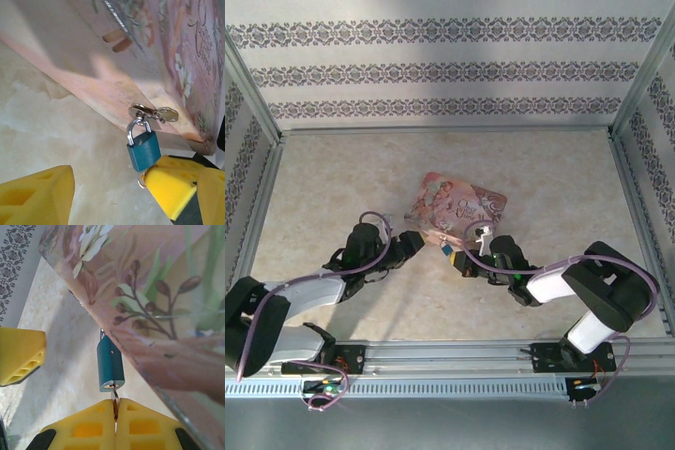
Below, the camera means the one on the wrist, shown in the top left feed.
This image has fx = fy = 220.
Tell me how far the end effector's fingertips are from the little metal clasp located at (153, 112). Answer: 66 mm
